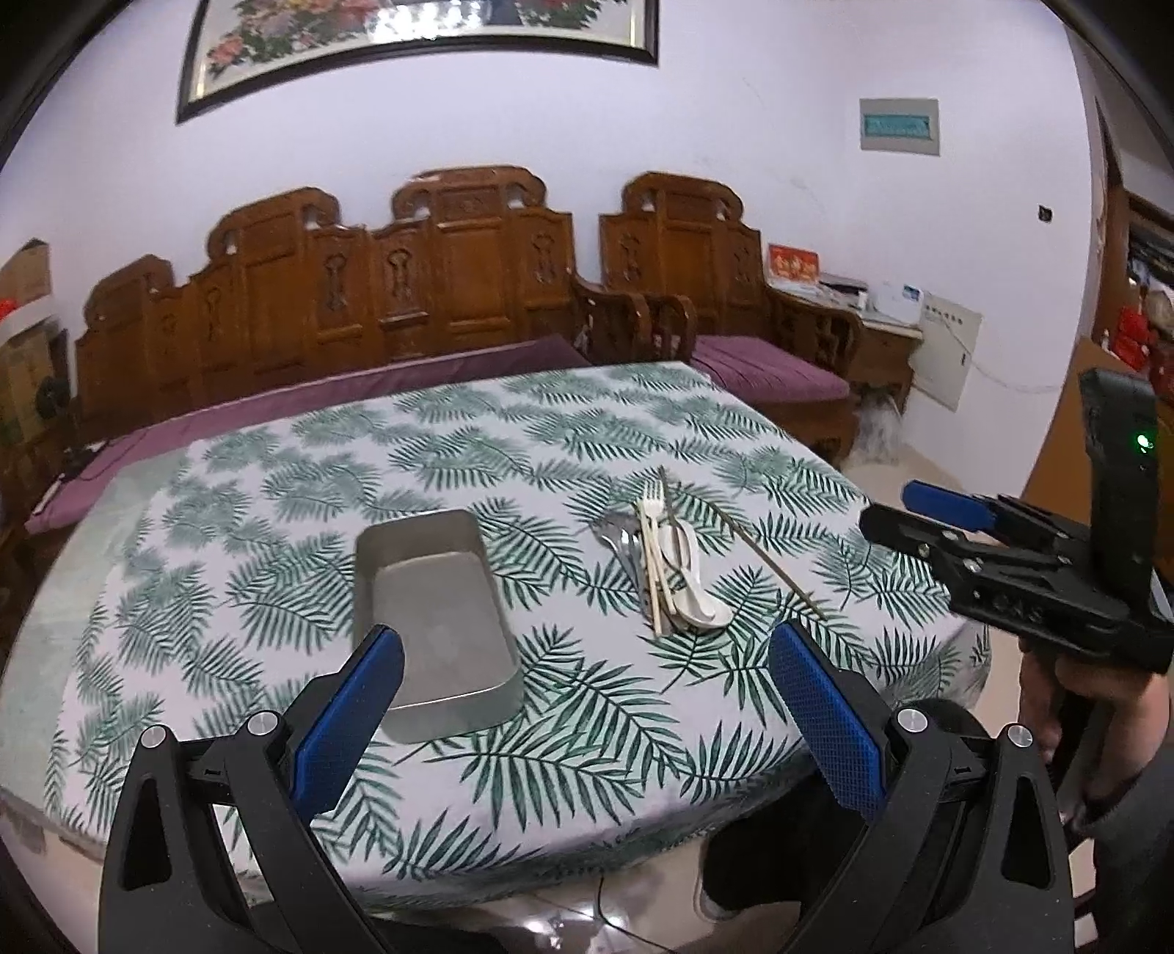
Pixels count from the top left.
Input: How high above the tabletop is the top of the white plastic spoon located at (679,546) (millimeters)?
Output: 39 mm
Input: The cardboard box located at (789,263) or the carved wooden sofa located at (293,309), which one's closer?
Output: the carved wooden sofa
